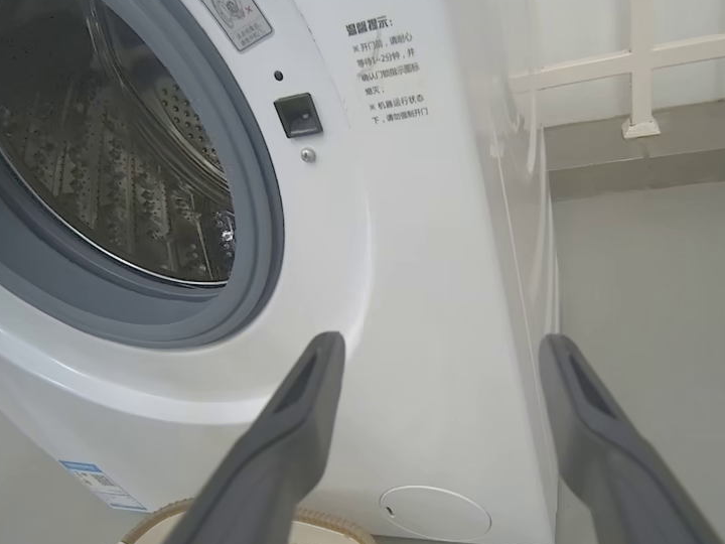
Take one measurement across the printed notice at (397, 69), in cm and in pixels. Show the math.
Real span ≈ 3.1 cm
Edge pixels: (356, 71), (421, 68)
Span in pixels = sqrt((421 - 356)^2 + (71 - 68)^2) = 65 px
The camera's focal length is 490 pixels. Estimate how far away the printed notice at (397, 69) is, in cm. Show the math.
Distance = focal length * real span / span in pixels = 490 * 3.1 / 65 = 23.4 cm
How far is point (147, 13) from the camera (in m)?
0.251
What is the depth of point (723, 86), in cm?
104.5
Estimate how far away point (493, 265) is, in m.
0.284
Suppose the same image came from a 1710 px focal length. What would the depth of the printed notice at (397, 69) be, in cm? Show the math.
Distance = focal length * real span / span in pixels = 1710 * 3.1 / 65 = 81.6 cm
